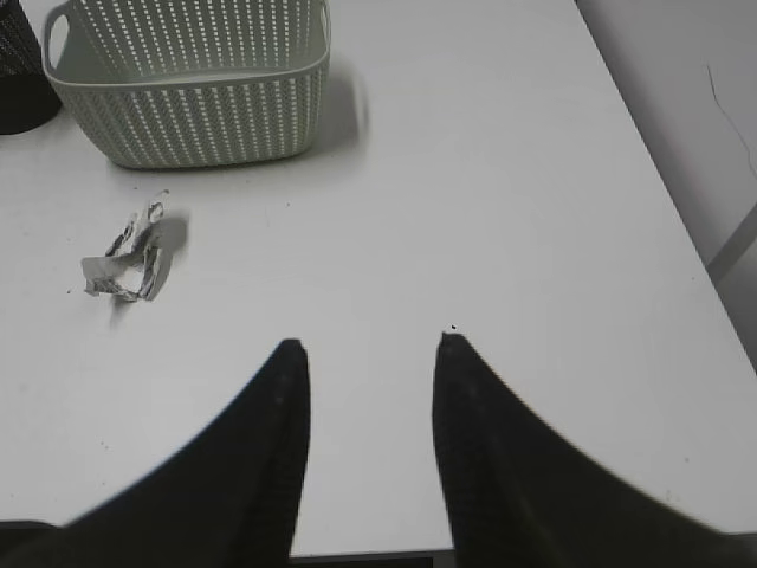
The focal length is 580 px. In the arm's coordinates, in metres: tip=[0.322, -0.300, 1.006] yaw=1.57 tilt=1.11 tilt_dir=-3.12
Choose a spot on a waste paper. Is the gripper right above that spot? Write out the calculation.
Waste paper: pixel (128, 255)
Where the gripper would land: below the picture
Error right in the picture ~ -0.170 m
Error up in the picture ~ 0.203 m
Picture right, in the arm's axes = (cos(yaw), sin(yaw)) = (cos(1.57), sin(1.57)) = (0.001, 1.000)
Picture up, in the arm's axes = (-sin(yaw), cos(yaw)) = (-1.000, 0.001)
Move = error right * picture right + error up * picture up = -0.170 * (0.001, 1.000) + 0.203 * (-1.000, 0.001) = (-0.203, -0.170) m
Goal = tip + move = (0.322, -0.300) + (-0.203, -0.170) = (0.119, -0.470) m
Length of the move = sqrt((-0.203)**2 + (-0.170)**2) = 0.265 m
Lined up (within 0.02 m)? 0.265 >= 0.02, so no
